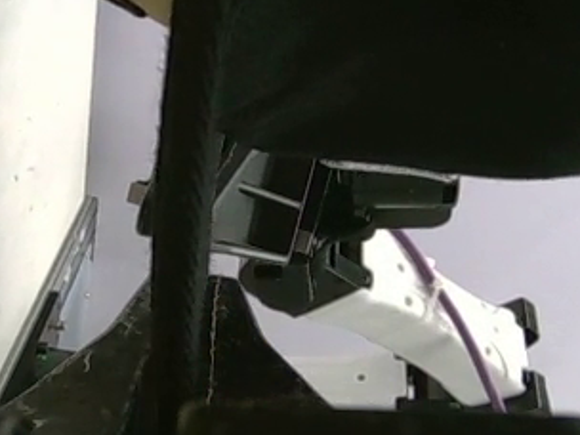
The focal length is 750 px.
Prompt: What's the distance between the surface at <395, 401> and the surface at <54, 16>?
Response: about 40.9 cm

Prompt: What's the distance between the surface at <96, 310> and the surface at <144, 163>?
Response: about 23.1 cm

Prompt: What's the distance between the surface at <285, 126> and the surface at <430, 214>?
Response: about 31.4 cm

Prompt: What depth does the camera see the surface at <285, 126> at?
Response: about 9.8 cm

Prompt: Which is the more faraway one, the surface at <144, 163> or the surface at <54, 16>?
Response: the surface at <144, 163>

